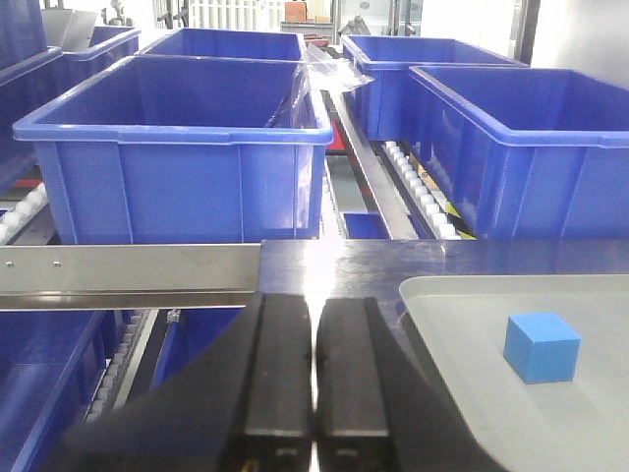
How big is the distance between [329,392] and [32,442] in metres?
0.91

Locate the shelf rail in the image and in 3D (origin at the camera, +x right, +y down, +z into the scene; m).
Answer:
(129, 270), at (-0.222, 0.073, 0.621)

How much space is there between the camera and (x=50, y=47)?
3.253 ft

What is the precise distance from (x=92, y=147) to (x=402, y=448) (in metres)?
0.55

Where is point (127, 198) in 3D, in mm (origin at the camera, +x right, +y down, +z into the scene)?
(-210, -19, 580)

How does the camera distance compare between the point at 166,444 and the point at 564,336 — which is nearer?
the point at 166,444

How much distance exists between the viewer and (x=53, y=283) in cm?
62.5

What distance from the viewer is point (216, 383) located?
0.268 ft

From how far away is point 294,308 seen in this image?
113mm

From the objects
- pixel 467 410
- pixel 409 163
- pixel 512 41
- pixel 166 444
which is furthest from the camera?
pixel 512 41

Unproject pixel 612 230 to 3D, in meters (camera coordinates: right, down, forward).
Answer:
(0.396, 0.021, 0.625)

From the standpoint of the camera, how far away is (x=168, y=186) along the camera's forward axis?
57.5 cm

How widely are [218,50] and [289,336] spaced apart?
1230mm

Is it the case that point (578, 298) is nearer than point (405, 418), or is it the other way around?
point (405, 418)

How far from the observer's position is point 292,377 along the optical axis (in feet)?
0.29

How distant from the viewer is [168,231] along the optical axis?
60.6cm

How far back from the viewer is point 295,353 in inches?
3.77

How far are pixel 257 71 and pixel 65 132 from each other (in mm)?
499
